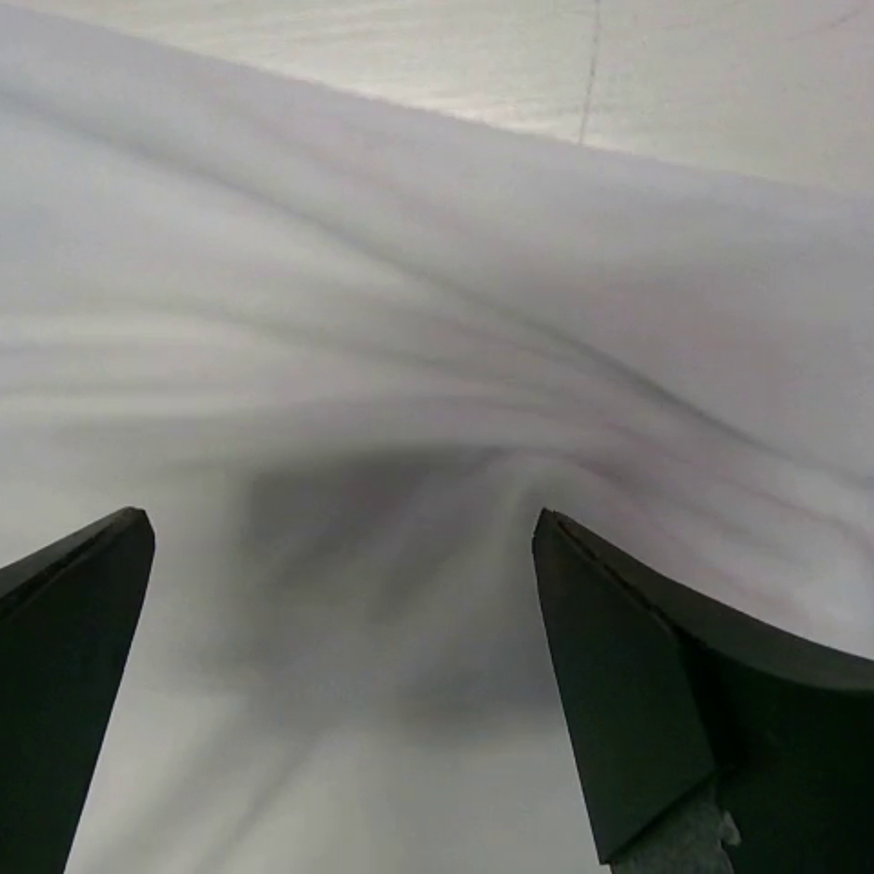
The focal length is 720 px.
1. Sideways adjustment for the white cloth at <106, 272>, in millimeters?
63 mm left, approximately.
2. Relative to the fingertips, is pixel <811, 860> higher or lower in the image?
In the image, pixel <811, 860> appears lower than the fingertips.
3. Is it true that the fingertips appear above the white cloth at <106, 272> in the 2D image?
No.
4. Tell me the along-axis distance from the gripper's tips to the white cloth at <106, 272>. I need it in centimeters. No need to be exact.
Approx. 7 cm.
